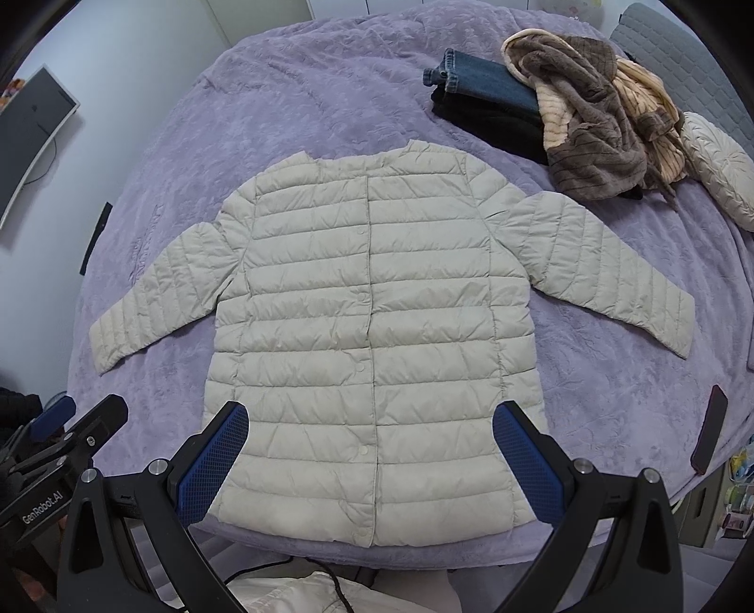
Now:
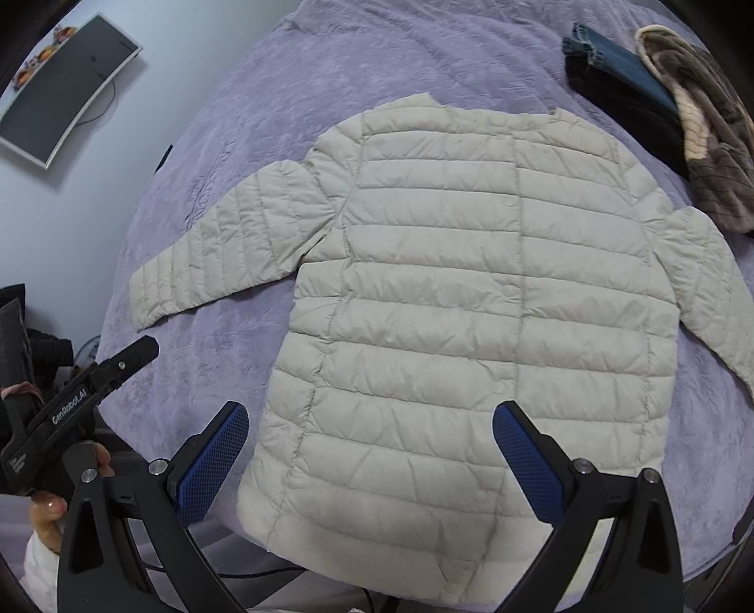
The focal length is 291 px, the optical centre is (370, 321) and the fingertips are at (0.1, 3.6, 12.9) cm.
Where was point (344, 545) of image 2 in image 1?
[270, 502]
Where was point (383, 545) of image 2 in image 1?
[298, 498]
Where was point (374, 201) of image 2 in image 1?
[264, 248]
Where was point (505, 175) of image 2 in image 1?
[359, 209]
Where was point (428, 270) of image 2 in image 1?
[301, 293]
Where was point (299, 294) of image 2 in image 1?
[218, 325]
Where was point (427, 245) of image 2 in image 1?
[300, 275]
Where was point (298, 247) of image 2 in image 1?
[215, 290]
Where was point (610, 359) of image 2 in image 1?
[451, 331]
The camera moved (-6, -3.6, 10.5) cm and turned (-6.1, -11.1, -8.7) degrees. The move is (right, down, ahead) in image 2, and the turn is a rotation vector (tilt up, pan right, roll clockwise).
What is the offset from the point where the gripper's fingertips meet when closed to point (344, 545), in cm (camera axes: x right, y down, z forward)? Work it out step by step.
Same point in image 1: (270, 502)
Lens distortion: too large to triangulate
Estimated depth ~ 19.8 cm
Right of the camera ~ -2.3 cm
Down from the camera ~ 19.6 cm
Offset = (right, down, depth) - fingertips = (-2.3, 19.6, 19.8) - (0.1, 3.6, 12.9) = (-2.4, 16.0, 6.9) cm
Between the fingers? no
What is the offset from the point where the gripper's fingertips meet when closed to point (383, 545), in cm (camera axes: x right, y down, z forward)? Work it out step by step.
Same point in image 1: (298, 498)
Lens distortion: too large to triangulate
Estimated depth ~ 19.4 cm
Right of the camera ~ 1.1 cm
Down from the camera ~ 19.1 cm
Offset = (right, down, depth) - fingertips = (1.1, 19.1, 19.4) - (0.1, 3.6, 12.9) = (1.0, 15.5, 6.5) cm
Between the fingers? no
